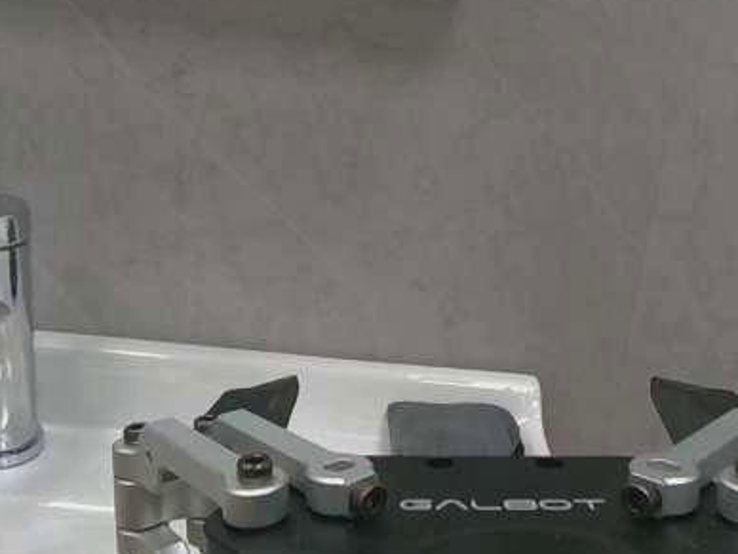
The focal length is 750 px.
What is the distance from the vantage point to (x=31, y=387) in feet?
1.832

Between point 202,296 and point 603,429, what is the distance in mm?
365

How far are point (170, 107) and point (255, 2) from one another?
0.333ft

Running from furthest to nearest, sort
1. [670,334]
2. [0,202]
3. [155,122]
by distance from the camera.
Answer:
[670,334] > [155,122] > [0,202]

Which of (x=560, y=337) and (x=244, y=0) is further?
(x=560, y=337)

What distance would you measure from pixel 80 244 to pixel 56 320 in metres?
0.067

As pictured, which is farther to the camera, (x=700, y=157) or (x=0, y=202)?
(x=700, y=157)

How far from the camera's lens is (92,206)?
0.586 m

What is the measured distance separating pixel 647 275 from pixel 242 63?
370 mm

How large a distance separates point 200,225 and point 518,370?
11.38 inches

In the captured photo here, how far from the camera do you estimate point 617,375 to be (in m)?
0.638

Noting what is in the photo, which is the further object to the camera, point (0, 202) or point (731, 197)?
point (731, 197)

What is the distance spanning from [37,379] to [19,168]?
0.163 m

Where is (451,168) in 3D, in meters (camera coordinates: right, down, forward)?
(0.066, -0.086, 0.578)

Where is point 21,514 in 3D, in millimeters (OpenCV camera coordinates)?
(-230, 157, 527)

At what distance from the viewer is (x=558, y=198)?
0.587 m

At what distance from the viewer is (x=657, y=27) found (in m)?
0.543

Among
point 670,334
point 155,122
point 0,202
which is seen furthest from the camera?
point 670,334

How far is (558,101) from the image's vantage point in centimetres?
56.2

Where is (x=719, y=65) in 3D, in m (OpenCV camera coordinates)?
(0.278, -0.167, 0.552)

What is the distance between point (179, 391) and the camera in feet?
1.987

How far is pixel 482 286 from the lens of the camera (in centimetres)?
61.0

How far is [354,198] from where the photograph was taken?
585 millimetres
